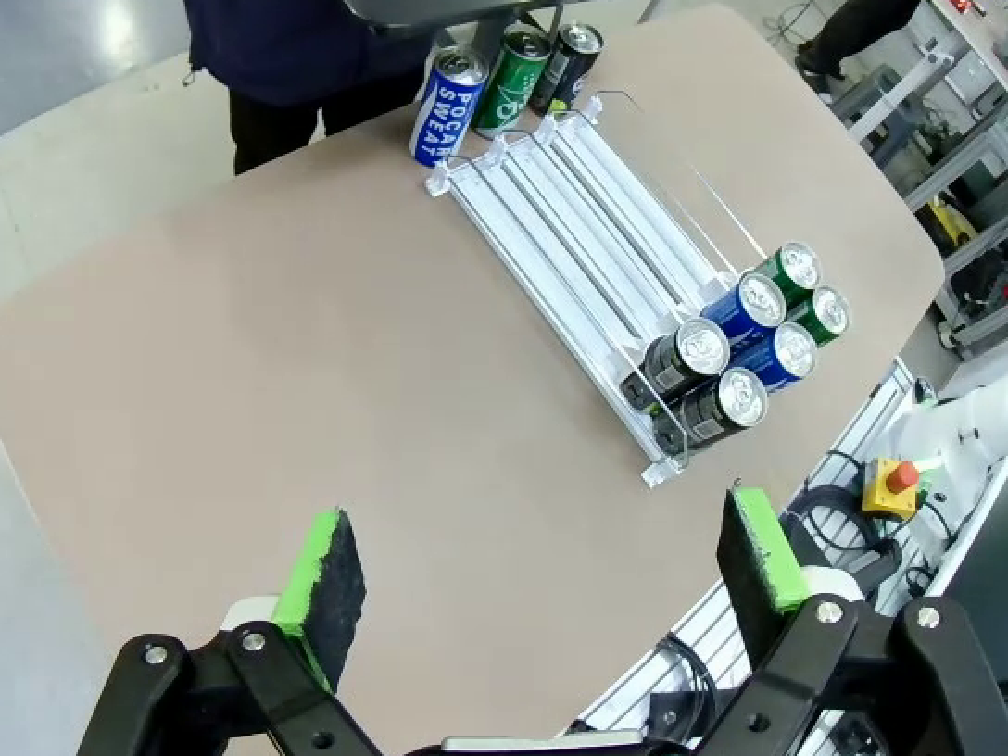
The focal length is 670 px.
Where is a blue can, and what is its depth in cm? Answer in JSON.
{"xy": [458, 69], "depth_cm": 59.2}
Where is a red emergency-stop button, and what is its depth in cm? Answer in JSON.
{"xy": [903, 477], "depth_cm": 78.2}
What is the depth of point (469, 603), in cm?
52.9
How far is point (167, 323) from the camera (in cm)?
54.6
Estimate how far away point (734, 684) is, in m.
0.705
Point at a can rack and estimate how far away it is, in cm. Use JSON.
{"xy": [597, 247], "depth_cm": 70.3}
